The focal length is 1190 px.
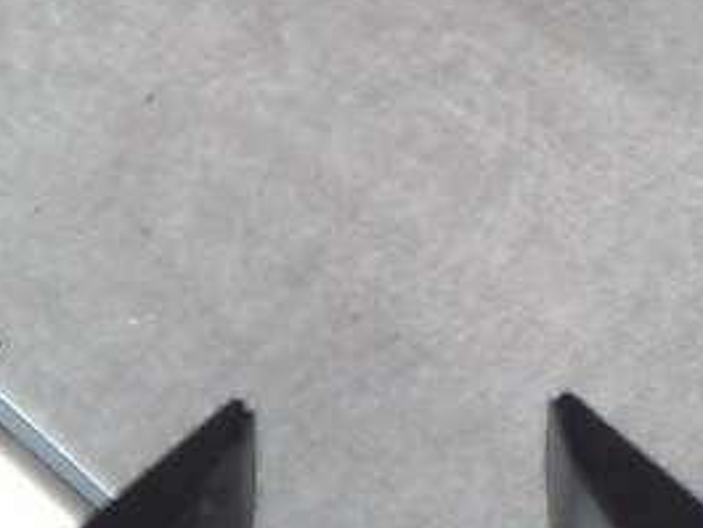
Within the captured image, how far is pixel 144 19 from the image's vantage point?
38.4cm

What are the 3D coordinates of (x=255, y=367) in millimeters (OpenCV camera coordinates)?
(-27, 29, 341)

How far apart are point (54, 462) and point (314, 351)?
0.087 meters

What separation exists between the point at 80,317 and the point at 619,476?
0.929ft

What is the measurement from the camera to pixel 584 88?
12.80 inches

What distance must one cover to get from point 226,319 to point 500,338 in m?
0.081

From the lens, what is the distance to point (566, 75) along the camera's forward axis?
328mm

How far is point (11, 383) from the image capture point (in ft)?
1.210

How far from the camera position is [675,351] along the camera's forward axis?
0.301m

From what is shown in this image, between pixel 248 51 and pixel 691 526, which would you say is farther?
pixel 248 51

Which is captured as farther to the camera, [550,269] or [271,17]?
[271,17]

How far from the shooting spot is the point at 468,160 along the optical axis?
1.090ft

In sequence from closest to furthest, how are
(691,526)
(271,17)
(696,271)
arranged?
(691,526), (696,271), (271,17)

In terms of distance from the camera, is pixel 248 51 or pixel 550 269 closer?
pixel 550 269

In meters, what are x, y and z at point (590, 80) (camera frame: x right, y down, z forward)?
(0.066, -0.050, 0.325)

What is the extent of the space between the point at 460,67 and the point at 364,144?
0.036 m

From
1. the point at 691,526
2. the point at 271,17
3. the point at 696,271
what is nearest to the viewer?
the point at 691,526

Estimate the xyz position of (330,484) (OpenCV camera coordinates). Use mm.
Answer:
(-5, 58, 326)

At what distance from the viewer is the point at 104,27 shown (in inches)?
15.30

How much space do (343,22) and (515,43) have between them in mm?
55

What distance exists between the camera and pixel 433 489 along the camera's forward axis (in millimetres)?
315

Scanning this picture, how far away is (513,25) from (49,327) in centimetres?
16.6

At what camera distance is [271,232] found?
1.145 feet
